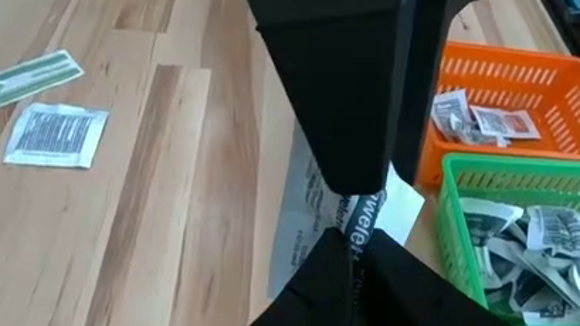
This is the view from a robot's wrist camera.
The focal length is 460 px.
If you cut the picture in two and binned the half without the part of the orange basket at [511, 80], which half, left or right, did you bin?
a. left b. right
a. left
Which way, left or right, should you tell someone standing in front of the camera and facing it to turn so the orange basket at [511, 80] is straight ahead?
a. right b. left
b. left
